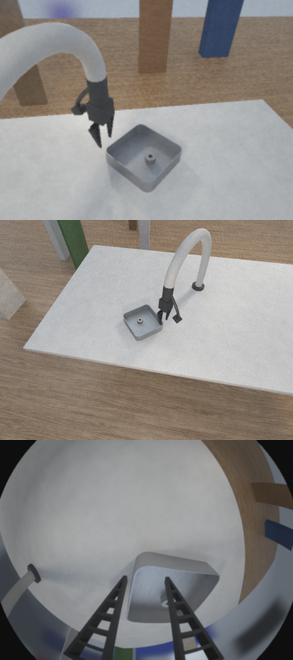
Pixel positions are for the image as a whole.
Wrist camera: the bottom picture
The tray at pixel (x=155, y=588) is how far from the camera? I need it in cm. 22 centimetres
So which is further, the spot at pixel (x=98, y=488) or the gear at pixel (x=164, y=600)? the gear at pixel (x=164, y=600)
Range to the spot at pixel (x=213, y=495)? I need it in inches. 6 inches
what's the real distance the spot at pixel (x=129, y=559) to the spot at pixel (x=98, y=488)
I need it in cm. 15 centimetres
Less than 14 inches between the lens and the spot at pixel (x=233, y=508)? yes
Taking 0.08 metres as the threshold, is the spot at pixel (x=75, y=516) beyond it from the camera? yes
